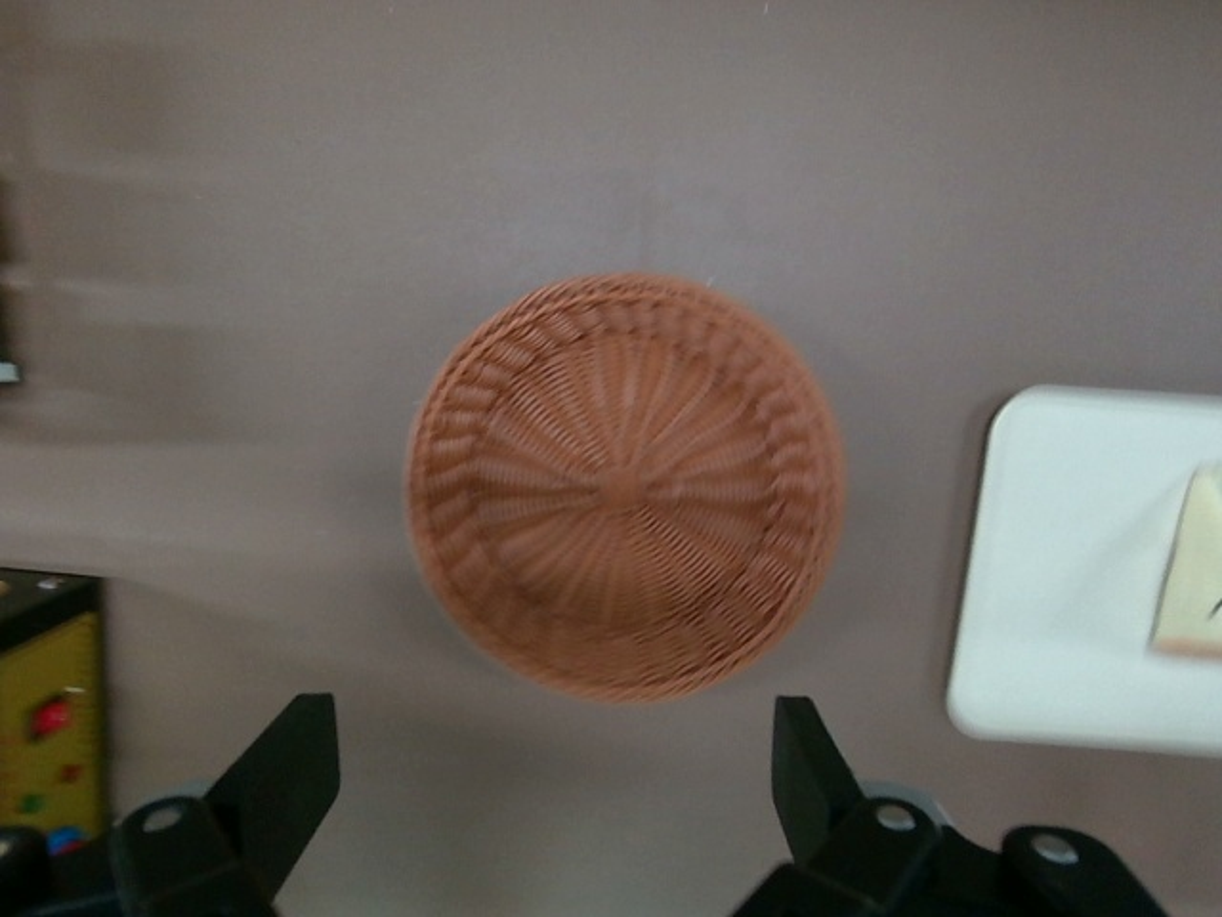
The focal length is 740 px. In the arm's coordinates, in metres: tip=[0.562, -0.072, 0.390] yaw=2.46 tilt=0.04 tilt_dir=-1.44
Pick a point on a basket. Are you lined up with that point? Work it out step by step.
Basket: pixel (625, 467)
Spot straight below the gripper: (611, 468)
Gap right in the image ≈ 0.009 m
Gap up in the image ≈ 0.001 m
Image right, in the arm's axes = (cos(yaw), sin(yaw)) = (cos(2.46), sin(2.46)) = (-0.777, 0.630)
Image up, in the arm's axes = (-sin(yaw), cos(yaw)) = (-0.630, -0.777)
Move = gap right × image right + gap up × image up = 0.009 × (-0.777, 0.630) + 0.001 × (-0.630, -0.777) = (-0.008, 0.005) m
Goal = tip + move = (0.562, -0.072) + (-0.008, 0.005) = (0.554, -0.067) m
Length of the move = √((-0.008)² + 0.005²) = 0.009 m
Lined up (within 0.02 m)? 0.009 < 0.02, so yes
